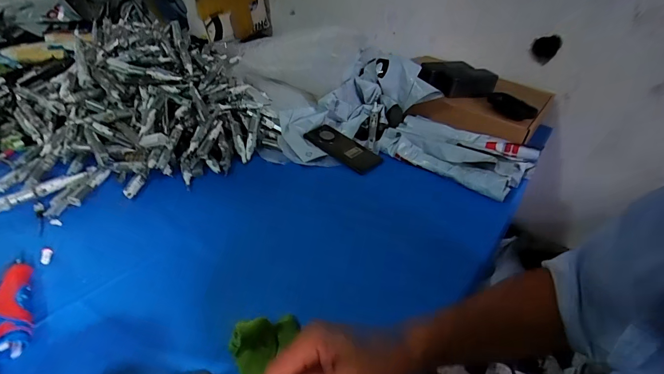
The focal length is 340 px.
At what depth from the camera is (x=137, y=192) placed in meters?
0.584

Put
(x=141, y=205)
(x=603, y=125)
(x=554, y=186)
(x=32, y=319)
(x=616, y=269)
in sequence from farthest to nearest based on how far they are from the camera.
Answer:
(x=554, y=186) → (x=603, y=125) → (x=141, y=205) → (x=32, y=319) → (x=616, y=269)

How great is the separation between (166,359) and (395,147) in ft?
1.733

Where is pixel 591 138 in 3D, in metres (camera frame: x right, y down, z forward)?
(0.647, -0.120, 0.857)

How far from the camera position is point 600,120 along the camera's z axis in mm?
836

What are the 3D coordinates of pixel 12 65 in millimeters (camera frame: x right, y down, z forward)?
(-898, -343, 966)

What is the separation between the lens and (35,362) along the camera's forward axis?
1.208ft

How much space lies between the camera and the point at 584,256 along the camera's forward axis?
1.089 ft

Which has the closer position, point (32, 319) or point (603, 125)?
point (32, 319)

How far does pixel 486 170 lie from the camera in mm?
636

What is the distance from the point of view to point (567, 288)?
0.340 m

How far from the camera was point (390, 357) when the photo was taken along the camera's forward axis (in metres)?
0.274

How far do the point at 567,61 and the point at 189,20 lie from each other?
1093 millimetres

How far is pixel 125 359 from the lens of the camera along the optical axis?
1.241 ft

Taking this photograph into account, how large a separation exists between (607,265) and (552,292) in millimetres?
59

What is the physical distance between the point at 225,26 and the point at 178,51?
1.474 feet

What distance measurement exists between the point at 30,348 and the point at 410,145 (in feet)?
2.103

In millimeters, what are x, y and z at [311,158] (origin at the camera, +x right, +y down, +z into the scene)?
(-41, -57, 679)

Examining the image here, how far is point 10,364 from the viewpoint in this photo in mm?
361

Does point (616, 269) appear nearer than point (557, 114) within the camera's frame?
Yes

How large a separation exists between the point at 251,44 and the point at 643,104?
96.5cm

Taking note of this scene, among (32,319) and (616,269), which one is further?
(32,319)

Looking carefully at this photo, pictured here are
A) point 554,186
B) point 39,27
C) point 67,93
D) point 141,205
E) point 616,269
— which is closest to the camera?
point 616,269
